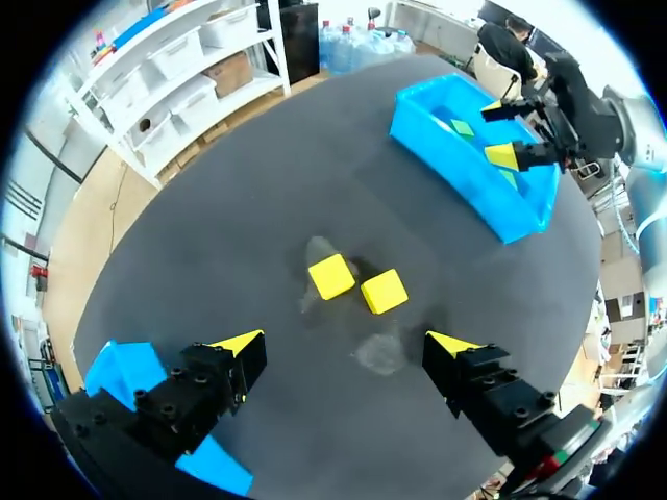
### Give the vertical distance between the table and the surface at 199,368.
14.3 centimetres.

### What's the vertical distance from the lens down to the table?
21.3 centimetres.

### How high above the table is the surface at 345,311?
0.0 centimetres.

